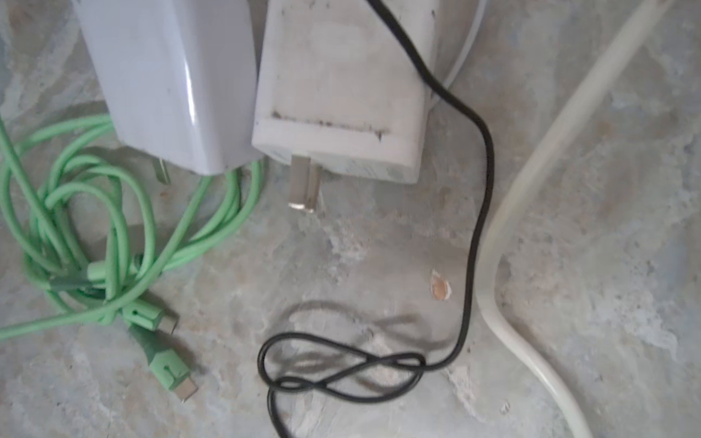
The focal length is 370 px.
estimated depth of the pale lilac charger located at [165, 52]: 11.9 centimeters
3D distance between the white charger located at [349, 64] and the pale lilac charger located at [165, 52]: 5.0 centimeters
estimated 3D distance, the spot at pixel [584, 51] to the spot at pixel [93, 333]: 23.5 centimeters
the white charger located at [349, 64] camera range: 12.2 centimeters
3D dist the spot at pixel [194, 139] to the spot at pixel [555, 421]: 16.4 centimeters
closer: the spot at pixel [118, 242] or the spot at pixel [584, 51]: the spot at pixel [584, 51]
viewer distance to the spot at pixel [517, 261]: 13.9 centimeters
